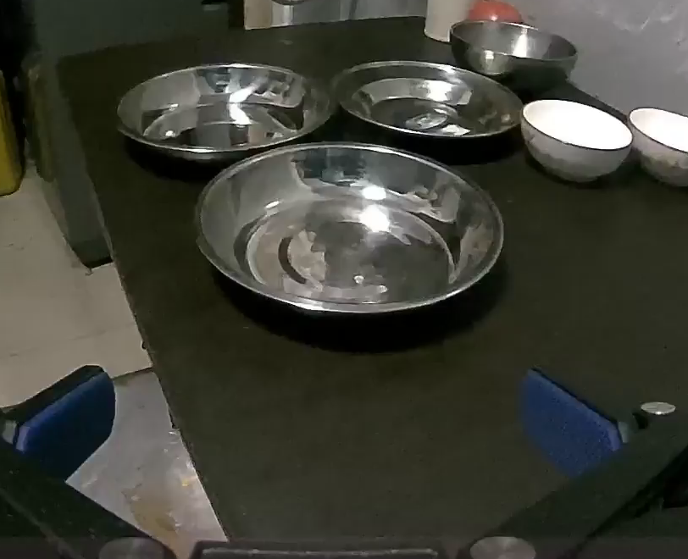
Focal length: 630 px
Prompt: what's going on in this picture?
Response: some shiny metal dishes and white bowls are sitting on a dark table, with a gripper's blue-padded fingers at the bottom edges.

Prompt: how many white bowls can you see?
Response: there are two white bowls.

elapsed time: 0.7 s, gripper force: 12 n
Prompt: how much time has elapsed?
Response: 0.7 s have elapsed.

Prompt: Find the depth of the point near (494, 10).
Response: 631 millimetres

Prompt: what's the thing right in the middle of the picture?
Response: a shiny round metal dish

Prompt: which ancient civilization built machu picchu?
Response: the inca built machu picchu.

